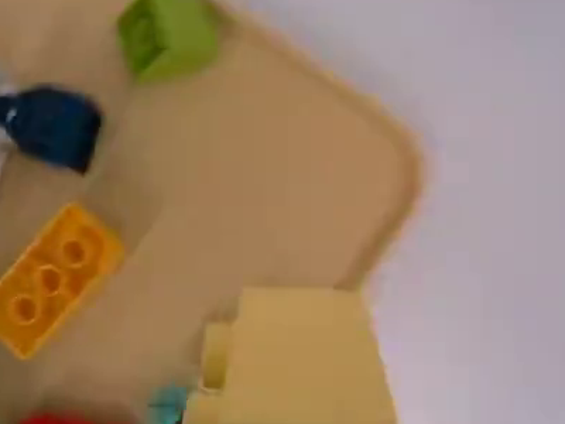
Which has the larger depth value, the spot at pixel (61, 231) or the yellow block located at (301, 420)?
the spot at pixel (61, 231)

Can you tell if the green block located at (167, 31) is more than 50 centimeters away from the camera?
no

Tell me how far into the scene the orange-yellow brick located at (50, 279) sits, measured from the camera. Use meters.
0.236 meters

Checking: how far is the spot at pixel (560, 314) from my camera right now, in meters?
0.260 meters

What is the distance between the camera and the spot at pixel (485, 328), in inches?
10.2 inches

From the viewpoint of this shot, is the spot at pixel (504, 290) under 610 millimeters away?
yes

